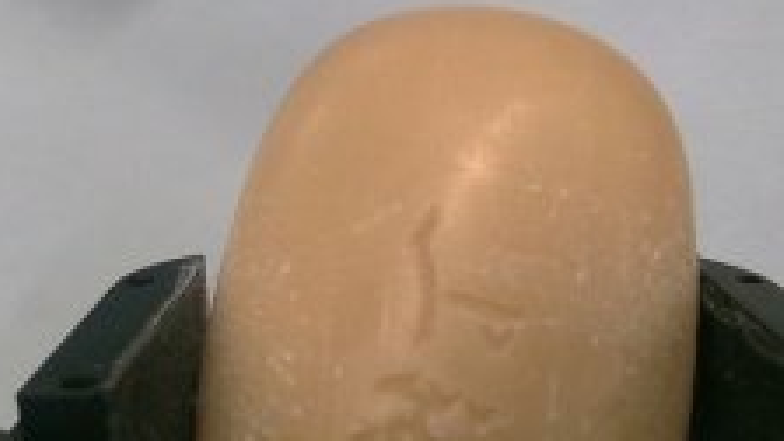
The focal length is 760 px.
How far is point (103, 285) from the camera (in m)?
0.184
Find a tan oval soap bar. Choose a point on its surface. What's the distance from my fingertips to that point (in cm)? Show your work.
Where the fingertips would meet: pixel (422, 296), depth ≈ 10.8 cm
Tan oval soap bar: pixel (453, 330), depth ≈ 7.6 cm
Ahead = object depth − fingertip depth = 7.6 − 10.8 = -3.2 cm
Right of the fingertips ≈ 0.2 cm
Down from the fingertips ≈ 0.5 cm
Total distance = √(ahead² + right² + down²) = √((-3.2)² + 0.2² + 0.5²) = 3.2 cm
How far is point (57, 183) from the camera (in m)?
0.189
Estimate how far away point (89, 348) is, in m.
0.080
